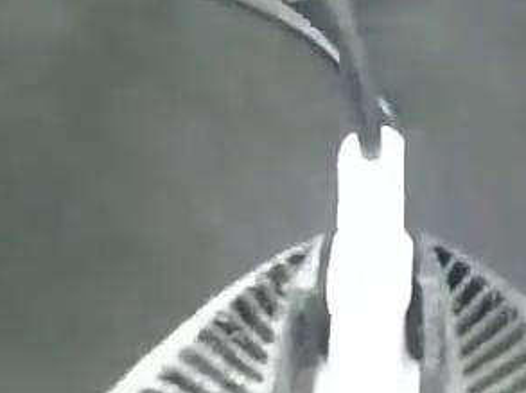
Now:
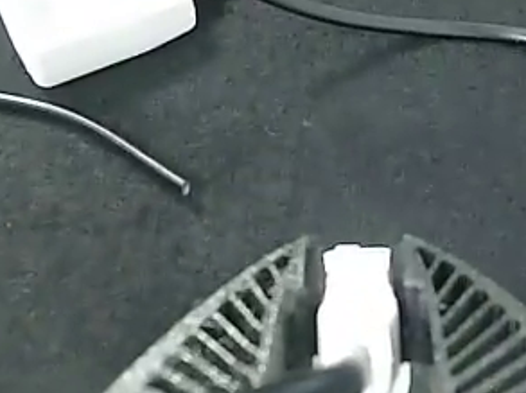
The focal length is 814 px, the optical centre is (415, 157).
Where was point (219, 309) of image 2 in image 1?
on the gripper
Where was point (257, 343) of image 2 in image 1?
on the gripper
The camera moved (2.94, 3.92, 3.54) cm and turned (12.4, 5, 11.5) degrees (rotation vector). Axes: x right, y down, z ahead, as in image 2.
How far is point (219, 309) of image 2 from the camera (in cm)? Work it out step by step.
Match in image 1: it moves with the camera, so can't triangulate
Estimated depth ≈ 11.2 cm
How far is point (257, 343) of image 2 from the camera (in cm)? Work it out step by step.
Match in image 1: it moves with the camera, so can't triangulate
Estimated depth ≈ 10.6 cm
